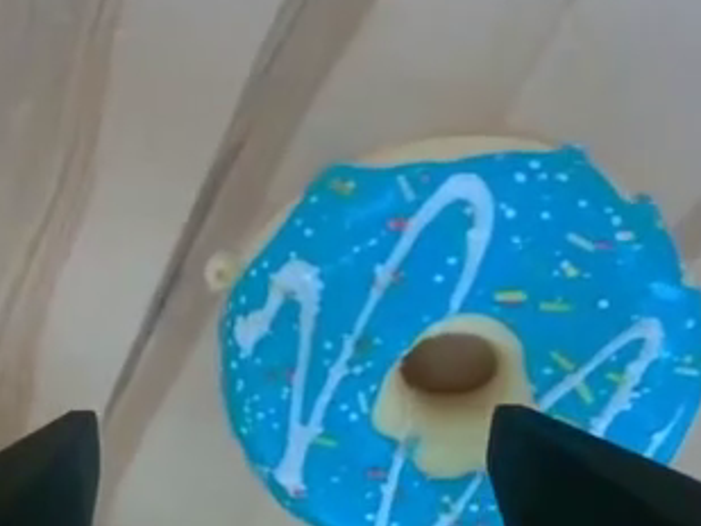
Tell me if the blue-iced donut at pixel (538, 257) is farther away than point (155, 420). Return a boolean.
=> false
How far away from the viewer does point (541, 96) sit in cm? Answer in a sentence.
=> The depth at point (541, 96) is 13.9 centimetres.
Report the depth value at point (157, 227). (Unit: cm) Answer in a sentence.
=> The distance between the lens and point (157, 227) is 14.8 centimetres.
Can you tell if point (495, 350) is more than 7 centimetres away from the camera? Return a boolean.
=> true
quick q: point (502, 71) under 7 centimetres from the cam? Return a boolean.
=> false
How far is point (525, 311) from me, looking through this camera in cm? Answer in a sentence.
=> Point (525, 311) is at a depth of 11.7 centimetres.
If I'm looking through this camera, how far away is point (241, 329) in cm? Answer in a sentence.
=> The camera is separated from point (241, 329) by 12.3 centimetres.
